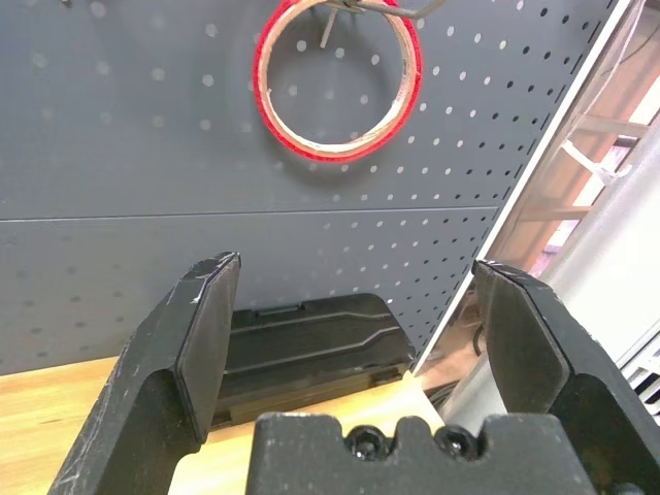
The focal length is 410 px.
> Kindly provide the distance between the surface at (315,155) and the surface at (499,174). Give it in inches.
Approximately 8.1 inches.
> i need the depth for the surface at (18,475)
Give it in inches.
Approximately 9.6 inches.
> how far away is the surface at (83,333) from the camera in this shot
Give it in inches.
Approximately 11.2 inches.
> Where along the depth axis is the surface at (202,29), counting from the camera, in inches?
Approximately 8.2 inches.
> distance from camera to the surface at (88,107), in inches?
Approximately 8.1 inches.
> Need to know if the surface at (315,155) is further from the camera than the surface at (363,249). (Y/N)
N.
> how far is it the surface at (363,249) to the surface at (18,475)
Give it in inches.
Approximately 10.9 inches.
